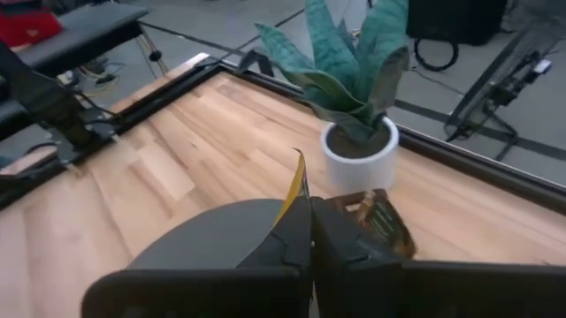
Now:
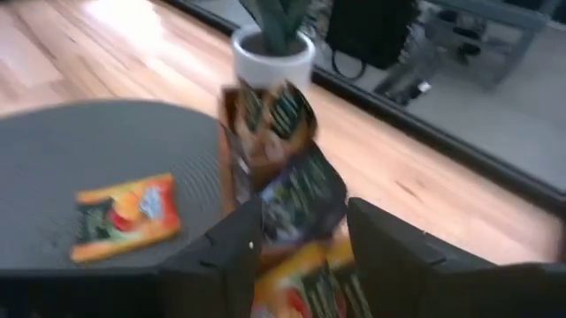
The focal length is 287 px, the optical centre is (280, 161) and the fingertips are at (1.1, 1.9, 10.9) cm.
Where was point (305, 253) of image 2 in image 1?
out of view
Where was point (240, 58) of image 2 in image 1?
[330, 161]
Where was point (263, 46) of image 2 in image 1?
[348, 141]
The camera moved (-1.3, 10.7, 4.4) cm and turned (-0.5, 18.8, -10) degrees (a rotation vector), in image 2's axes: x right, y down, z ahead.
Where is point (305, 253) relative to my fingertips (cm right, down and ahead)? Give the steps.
Same point in image 1: out of view, so can't triangulate
Depth: about 17.0 cm
Right of the camera = (x - centre x) * depth / focal length = (305 - 280) * 17.0 / 287 = 1.5 cm
Down from the camera = (y - centre y) * depth / focal length = (253 - 161) * 17.0 / 287 = 5.4 cm
Offset = (right, down, depth) - fingertips = (1.5, 5.4, 17.0) - (1.1, 1.9, 10.9) = (0.4, 3.5, 6.1) cm
Between the fingers? no
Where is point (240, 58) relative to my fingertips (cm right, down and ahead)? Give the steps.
Same point in image 1: (330, 161)
Lens distortion: small
With the camera's turn undone = (330, 161) rotated by (0.5, -18.8, 10) degrees = (235, 159)
Shift in y = 159 - 58 = 101 px
Pixels from centre = 159 - 161 = -2 px
Depth = (focal length * move down - pixels from centre * move ahead) / shift = (287 * 10.7 - (-2) * 4.4) / 101 = (3070.9 - (-8.8)) / 101 = 3079.7 / 101 = 30.5 cm
Right of the camera = (x - centre x) * depth / focal length = (240 - 280) * 30.5 / 287 = -4.3 cm
Down from the camera = (y - centre y) * depth / focal length = (58 - 161) * 30.5 / 287 = -10.9 cm
Offset = (right, down, depth) - fingertips = (-4.3, -10.9, 30.5) - (1.1, 1.9, 10.9) = (-5.4, -12.8, 19.6) cm
Between the fingers? no
